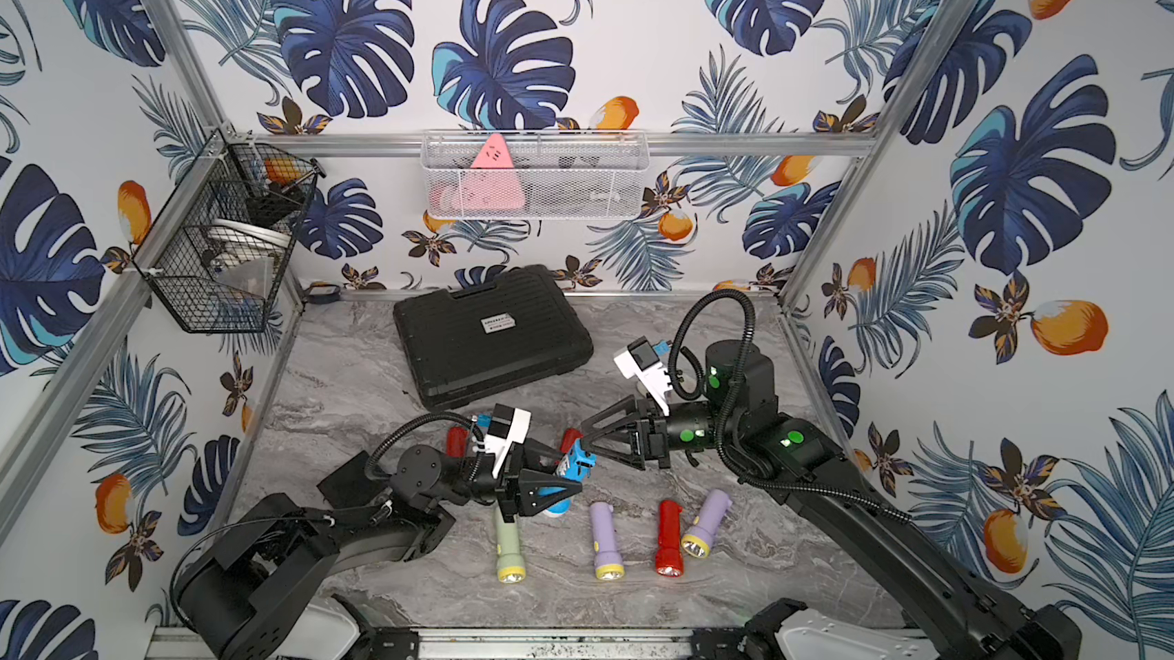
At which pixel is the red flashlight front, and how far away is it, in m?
(670, 562), 0.829 m
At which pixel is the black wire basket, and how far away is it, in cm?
(213, 261), 85.3 cm
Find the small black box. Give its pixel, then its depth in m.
(339, 485), 0.913 m
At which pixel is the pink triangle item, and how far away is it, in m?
(492, 184), 0.912 m
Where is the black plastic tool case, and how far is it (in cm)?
(465, 342), 106.8 cm
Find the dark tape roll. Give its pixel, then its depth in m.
(324, 293), 1.238 m
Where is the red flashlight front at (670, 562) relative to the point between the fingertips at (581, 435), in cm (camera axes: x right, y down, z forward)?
16.7, 23.4, 17.6
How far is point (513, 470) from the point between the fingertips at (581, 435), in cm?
9.7
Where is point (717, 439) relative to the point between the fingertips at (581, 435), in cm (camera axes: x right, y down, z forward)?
14.1, -0.8, -8.2
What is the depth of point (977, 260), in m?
0.751
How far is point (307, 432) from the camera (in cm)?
100.5
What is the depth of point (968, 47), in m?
0.778
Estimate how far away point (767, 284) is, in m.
1.286
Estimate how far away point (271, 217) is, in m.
0.947
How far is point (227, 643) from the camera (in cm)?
42.4
